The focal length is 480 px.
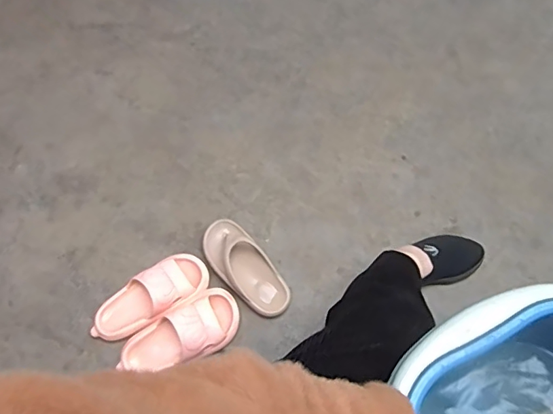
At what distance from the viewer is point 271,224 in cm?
105.8

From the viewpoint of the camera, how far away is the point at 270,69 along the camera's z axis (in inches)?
50.68

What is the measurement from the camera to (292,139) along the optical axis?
114.2 cm

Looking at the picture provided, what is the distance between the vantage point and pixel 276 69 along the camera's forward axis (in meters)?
1.287

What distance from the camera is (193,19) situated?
1.381m

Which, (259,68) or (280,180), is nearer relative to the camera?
(280,180)

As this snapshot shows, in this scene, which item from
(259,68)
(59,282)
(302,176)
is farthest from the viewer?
(259,68)

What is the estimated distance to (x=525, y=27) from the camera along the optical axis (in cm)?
135.2

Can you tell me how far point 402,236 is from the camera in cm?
104.9

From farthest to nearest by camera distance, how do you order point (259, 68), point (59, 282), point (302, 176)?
point (259, 68) → point (302, 176) → point (59, 282)

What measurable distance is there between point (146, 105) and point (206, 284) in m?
0.514

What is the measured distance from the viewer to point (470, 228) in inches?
41.10

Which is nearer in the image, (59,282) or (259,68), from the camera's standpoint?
(59,282)

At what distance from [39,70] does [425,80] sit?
1.029 meters

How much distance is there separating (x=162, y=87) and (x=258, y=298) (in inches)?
24.59

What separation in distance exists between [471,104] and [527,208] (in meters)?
0.299

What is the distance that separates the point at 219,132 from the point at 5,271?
56.5 cm

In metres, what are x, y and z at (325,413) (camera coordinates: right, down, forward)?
(0.033, 0.140, 0.323)

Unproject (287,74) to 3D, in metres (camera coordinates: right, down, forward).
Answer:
(0.030, -0.353, 1.276)

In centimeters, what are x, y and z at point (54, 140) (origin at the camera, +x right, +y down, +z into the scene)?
(-54.0, -16.1, 116.0)

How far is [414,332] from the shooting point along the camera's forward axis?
1.687 ft

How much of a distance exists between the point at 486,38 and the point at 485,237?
63.0 centimetres

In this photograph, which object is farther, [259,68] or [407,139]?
[259,68]
